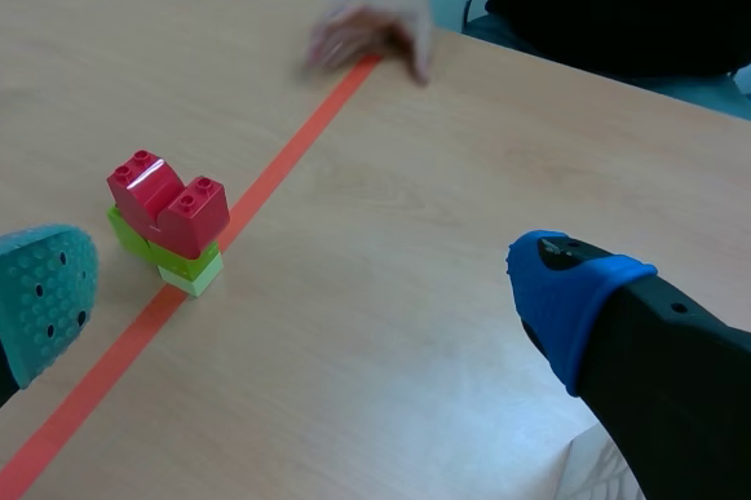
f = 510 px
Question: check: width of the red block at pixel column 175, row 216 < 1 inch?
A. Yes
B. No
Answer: B. No

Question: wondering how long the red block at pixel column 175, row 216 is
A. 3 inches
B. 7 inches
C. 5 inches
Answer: A. 3 inches

